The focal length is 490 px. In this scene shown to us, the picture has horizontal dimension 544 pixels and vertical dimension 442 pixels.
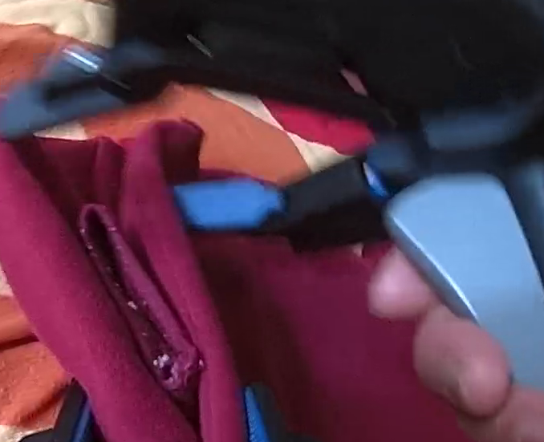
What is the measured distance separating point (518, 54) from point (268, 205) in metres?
0.108

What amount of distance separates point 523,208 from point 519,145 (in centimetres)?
1.4

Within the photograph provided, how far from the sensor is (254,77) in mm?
97

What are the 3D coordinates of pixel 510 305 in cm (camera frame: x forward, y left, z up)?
(9.5, -5.1, -1.6)

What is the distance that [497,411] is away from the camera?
3.56 inches

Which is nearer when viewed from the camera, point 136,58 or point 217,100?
point 136,58

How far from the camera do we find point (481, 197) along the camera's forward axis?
0.104 m

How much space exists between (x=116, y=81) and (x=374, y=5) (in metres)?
0.056

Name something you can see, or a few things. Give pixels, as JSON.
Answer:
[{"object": "small maroon garment", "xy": [107, 265]}]

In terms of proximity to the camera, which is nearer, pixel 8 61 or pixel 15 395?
pixel 15 395

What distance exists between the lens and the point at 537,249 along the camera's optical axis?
95 millimetres

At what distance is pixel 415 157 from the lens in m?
0.114

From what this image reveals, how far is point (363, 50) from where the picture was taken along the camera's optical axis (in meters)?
0.087

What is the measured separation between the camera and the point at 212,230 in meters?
0.178

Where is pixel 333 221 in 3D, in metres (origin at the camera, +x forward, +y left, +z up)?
(0.171, -0.022, 0.000)

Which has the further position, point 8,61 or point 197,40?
point 8,61

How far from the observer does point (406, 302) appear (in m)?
0.117

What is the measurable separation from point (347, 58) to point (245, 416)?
0.081 m
